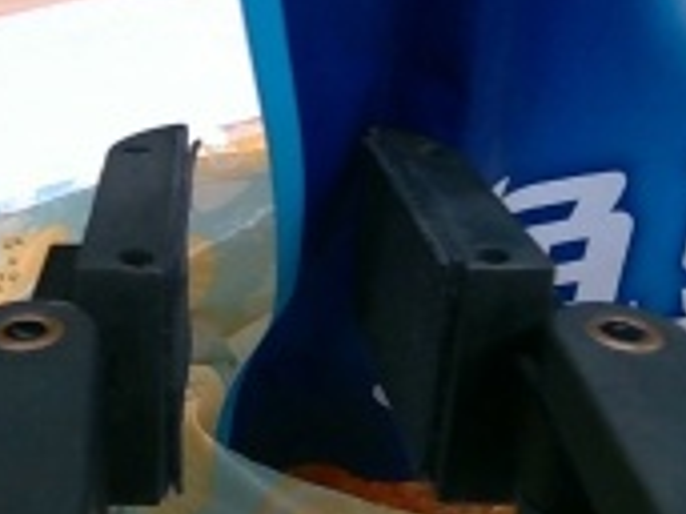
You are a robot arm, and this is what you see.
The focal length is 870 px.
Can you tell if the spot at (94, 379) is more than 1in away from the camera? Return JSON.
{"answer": true}

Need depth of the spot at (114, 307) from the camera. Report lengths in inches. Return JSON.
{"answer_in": 3.1}

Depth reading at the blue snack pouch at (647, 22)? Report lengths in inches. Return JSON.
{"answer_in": 4.9}

